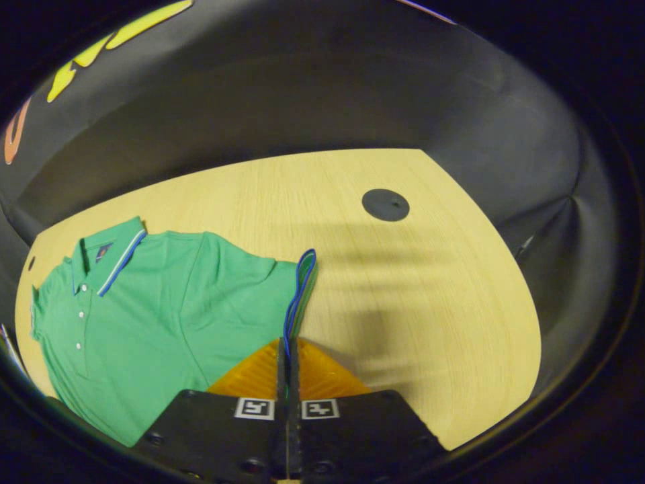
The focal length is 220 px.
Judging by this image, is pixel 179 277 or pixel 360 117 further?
pixel 360 117

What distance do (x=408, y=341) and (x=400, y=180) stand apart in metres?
0.22

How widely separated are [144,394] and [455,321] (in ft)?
0.90

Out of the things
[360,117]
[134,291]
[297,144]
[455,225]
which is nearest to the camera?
[134,291]

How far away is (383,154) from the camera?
0.31m

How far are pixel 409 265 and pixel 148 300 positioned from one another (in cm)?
24.2

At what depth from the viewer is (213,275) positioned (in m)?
0.17

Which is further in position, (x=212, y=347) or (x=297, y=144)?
(x=297, y=144)

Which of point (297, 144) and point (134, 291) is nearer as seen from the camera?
point (134, 291)

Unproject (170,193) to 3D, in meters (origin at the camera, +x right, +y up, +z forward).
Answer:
(-0.213, 0.088, 0.259)

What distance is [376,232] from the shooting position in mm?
209

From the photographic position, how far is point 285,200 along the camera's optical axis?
23.8 cm

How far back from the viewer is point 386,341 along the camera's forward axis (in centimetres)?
14.3

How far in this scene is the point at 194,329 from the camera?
13.8cm

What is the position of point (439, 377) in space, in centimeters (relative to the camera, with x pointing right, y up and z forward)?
(9.8, -11.1, 12.1)

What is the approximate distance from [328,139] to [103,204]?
439mm

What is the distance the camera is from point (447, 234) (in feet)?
0.69

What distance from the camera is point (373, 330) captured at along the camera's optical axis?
0.15m

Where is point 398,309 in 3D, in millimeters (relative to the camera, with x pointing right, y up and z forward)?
(61, -57, 160)

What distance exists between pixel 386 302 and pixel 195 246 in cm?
17.9

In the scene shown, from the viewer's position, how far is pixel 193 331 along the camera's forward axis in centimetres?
13.8

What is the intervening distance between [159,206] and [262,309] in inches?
9.04

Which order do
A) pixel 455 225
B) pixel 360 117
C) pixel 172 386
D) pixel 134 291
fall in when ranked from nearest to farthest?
pixel 172 386, pixel 134 291, pixel 455 225, pixel 360 117
